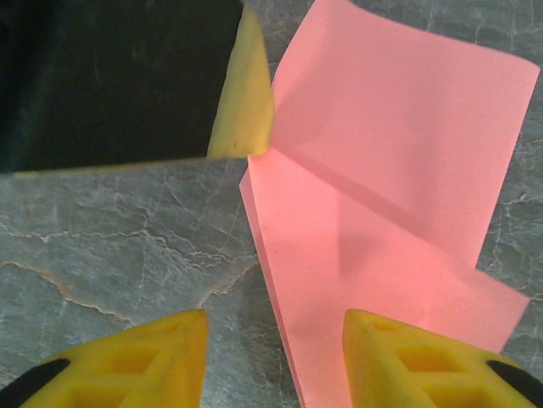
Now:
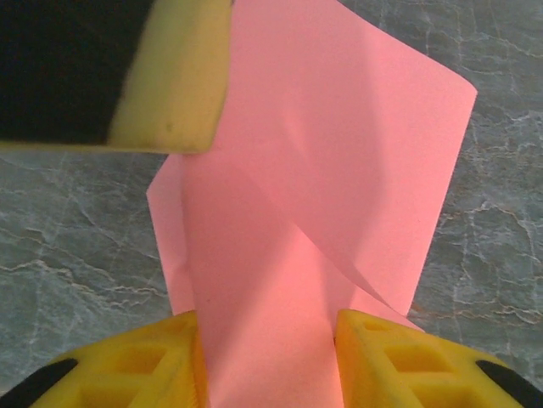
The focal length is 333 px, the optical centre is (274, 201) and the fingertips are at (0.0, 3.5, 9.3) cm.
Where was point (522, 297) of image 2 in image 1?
out of view
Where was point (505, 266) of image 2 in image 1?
[540, 256]
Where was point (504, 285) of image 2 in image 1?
[537, 273]
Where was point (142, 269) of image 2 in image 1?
[215, 240]
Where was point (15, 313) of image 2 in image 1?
[130, 266]
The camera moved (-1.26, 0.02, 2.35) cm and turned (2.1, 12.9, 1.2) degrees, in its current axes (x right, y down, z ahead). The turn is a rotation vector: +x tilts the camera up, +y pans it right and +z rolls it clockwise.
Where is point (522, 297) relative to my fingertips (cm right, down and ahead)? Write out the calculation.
In image 1: out of view, so can't triangulate
Depth ≈ 11.6 cm
Right of the camera = (x - centre x) · depth / focal length = (522 - 274) · 11.6 / 333 = 8.6 cm
Down from the camera = (y - centre y) · depth / focal length = (297 - 201) · 11.6 / 333 = 3.3 cm
From the fingertips = (right, down, depth) - fingertips = (8.6, 3.3, 11.6) - (0.0, 3.5, 9.3) = (8.6, -0.2, 2.3) cm
Between the fingers? no
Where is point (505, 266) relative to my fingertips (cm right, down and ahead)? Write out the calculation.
In image 1: (540, 256)
Lens distortion: small
Without the rotation = (540, 256) rotated by (-2.1, -12.9, -1.2) degrees = (437, 256)
Disparity in x = 437 - 505 = -68 px
Pixels from centre = 437 - 274 = 163 px
Depth = (focal length · move right - pixels from centre · move ahead) / disparity = (333 · (-1.26) - 163 · 2.35) / (-68) = (-419.58 - 383.05) / (-68) = -802.63 / (-68) = 11.8 cm
Right of the camera = (x - centre x) · depth / focal length = (505 - 274) · 11.8 / 333 = 8.2 cm
Down from the camera = (y - centre y) · depth / focal length = (266 - 201) · 11.8 / 333 = 2.3 cm
From the fingertips = (right, down, depth) - fingertips = (8.2, 2.3, 11.8) - (0.0, 3.5, 9.3) = (8.2, -1.2, 2.5) cm
Between the fingers? no
